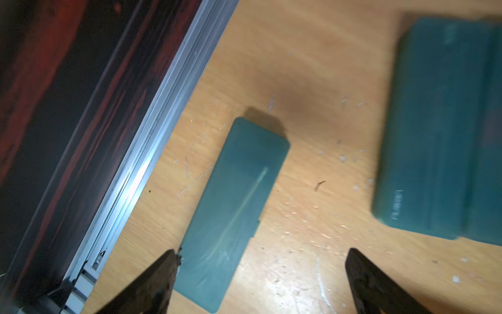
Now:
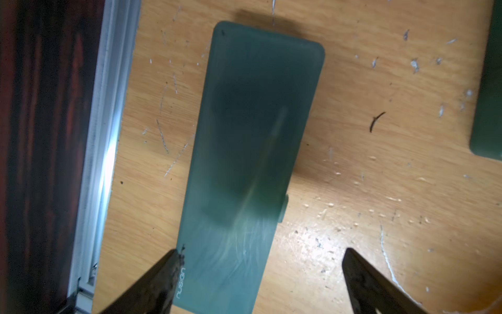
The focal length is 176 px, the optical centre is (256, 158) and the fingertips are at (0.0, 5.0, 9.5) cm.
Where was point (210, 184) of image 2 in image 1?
[214, 204]
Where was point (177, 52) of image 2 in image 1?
[209, 120]
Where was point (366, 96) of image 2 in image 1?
[315, 169]
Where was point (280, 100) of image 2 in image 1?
[264, 162]
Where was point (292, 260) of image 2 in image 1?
[257, 269]
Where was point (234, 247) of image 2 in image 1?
[219, 249]
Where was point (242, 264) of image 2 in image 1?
[222, 262]
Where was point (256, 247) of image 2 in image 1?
[233, 252]
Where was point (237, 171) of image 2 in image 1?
[231, 199]
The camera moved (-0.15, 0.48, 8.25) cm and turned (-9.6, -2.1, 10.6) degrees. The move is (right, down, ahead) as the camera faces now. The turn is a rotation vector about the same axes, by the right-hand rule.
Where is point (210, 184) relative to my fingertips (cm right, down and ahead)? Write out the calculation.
Same point in image 1: (214, 204)
Lens distortion: small
Without the rotation = (214, 204) rotated by (9.6, 2.1, -10.6) degrees = (228, 180)
Disparity in x = 228 - 210 = 18 px
Pixels from centre = 228 - 256 = -28 px
Depth = (focal length * move right - pixels from centre * move ahead) / disparity = (176 * (-0.15) - (-28) * 8.25) / 18 = (-26.4 - (-231)) / 18 = 204.6 / 18 = 11.4 cm
Right of the camera = (x - centre x) * depth / focal length = (210 - 256) * 11.4 / 176 = -3.0 cm
Down from the camera = (y - centre y) * depth / focal length = (184 - 158) * 11.4 / 176 = 1.7 cm
Offset = (right, down, depth) - fingertips = (-3.0, 1.7, 11.4) - (0.0, 5.0, 9.5) = (-3.0, -3.3, 1.9) cm
Between the fingers? no
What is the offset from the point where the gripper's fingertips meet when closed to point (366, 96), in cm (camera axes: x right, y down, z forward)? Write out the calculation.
Same point in image 1: (315, 169)
Lens distortion: small
Without the rotation = (315, 169) rotated by (9.6, 2.1, -10.6) degrees = (321, 128)
Disparity in x = 321 - 366 = -45 px
Pixels from centre = 321 - 256 = 65 px
Depth = (focal length * move right - pixels from centre * move ahead) / disparity = (176 * (-0.15) - 65 * 8.25) / (-45) = (-26.4 - 536.25) / (-45) = -562.65 / (-45) = 12.5 cm
Right of the camera ≈ 7.8 cm
Down from the camera ≈ -4.1 cm
Offset = (right, down, depth) - fingertips = (7.8, -4.1, 12.5) - (0.0, 5.0, 9.5) = (7.8, -9.1, 3.0) cm
Between the fingers? no
